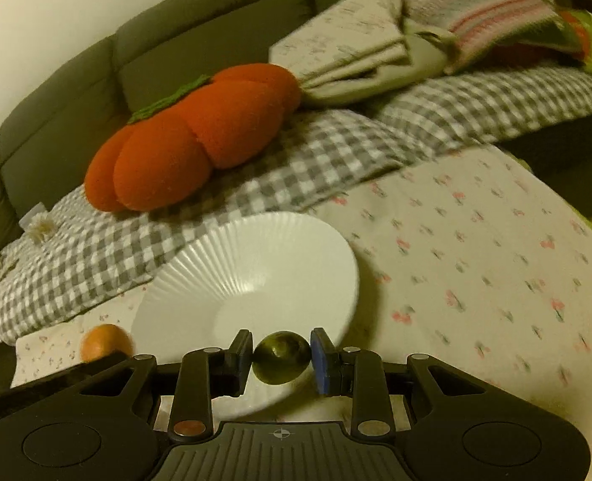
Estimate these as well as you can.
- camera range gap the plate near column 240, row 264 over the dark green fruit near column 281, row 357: 0.187 m
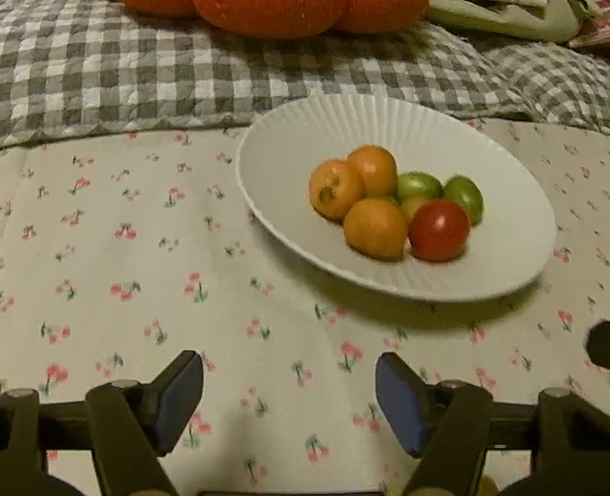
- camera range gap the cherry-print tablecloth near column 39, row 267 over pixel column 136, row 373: 0.036 m
